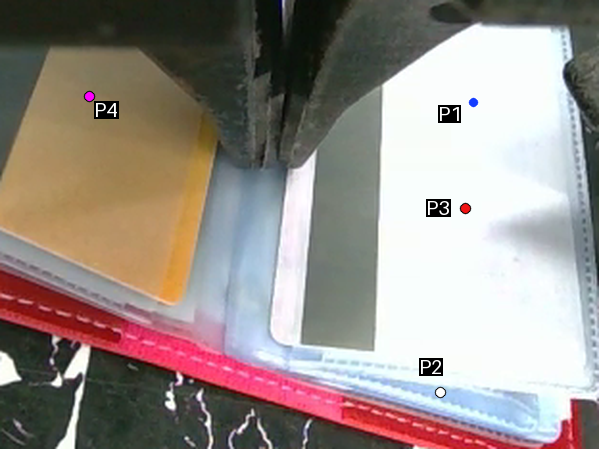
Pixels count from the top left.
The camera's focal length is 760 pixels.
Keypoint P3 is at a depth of 15.7 cm.
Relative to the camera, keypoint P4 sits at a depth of 12.6 cm.
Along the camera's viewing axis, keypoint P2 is 14.1 cm out.
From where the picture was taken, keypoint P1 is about 17.5 cm away.
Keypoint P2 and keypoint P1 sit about 6.9 cm from each other.
